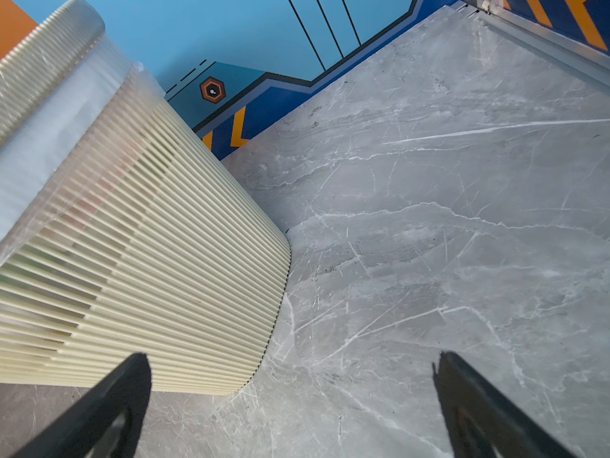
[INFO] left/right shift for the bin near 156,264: left 3.9 in
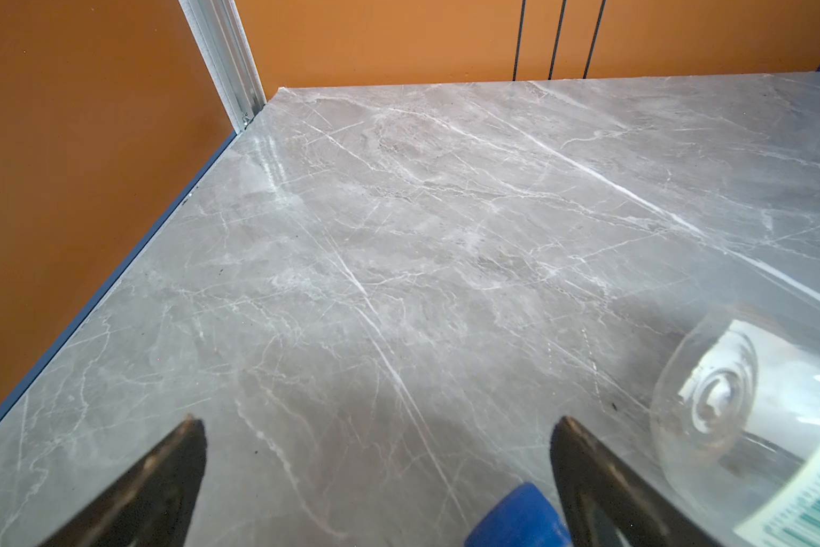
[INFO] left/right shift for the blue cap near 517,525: right 1.7 in
